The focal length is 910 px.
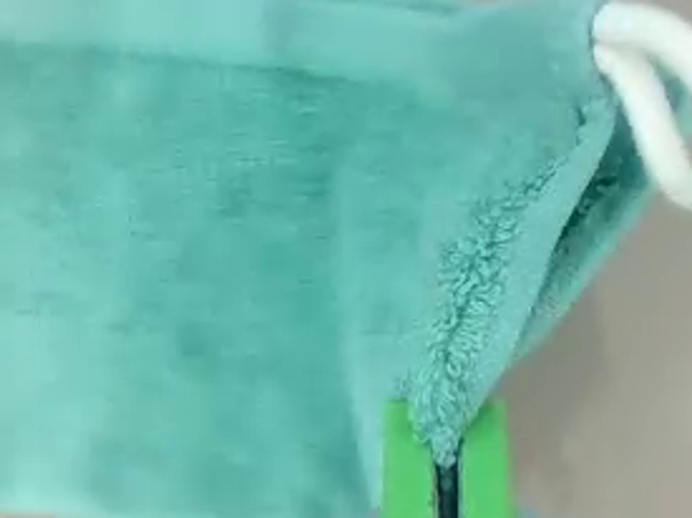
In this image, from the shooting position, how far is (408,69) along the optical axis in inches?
10.19

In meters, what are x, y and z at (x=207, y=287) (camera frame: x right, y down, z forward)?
(-0.041, 0.009, 0.272)

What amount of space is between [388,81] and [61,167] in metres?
0.10

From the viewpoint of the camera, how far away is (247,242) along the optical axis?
0.27 m

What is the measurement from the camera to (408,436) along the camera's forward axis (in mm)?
138

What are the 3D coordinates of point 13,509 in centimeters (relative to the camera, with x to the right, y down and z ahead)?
(-11.2, 8.4, 28.5)

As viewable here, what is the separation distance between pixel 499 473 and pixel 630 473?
0.625 feet

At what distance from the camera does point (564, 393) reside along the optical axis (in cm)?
28.9

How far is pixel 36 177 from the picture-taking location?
264 millimetres

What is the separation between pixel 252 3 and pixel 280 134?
39 mm

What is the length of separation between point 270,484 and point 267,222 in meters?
0.08

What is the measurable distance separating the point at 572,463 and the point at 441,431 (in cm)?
17.6

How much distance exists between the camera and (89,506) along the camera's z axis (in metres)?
0.28

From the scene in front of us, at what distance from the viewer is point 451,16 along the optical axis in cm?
25.7

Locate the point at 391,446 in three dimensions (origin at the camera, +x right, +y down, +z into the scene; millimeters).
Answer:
(7, 28, 135)

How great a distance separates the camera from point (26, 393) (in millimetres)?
276

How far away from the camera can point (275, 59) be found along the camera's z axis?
0.26m

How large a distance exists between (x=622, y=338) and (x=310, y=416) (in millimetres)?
103
